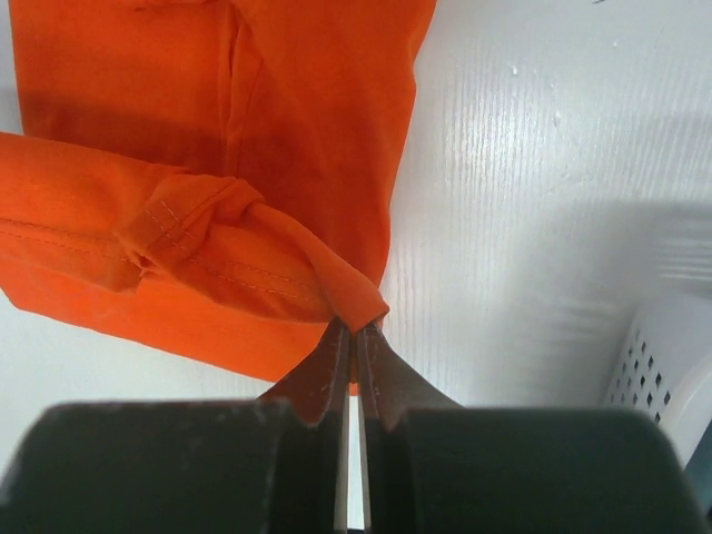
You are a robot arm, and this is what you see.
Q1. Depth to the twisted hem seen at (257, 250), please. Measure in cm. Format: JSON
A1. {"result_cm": 15.0}

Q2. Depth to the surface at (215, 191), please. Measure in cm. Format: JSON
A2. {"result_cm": 15.1}

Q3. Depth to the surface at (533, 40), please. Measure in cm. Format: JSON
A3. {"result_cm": 19.3}

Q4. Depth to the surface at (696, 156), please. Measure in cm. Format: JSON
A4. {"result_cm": 20.4}

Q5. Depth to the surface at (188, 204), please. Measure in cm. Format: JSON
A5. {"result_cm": 14.5}

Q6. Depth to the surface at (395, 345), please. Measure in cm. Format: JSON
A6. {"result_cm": 26.1}

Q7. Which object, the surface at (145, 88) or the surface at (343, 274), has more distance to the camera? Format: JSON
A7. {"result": "surface at (145, 88)"}

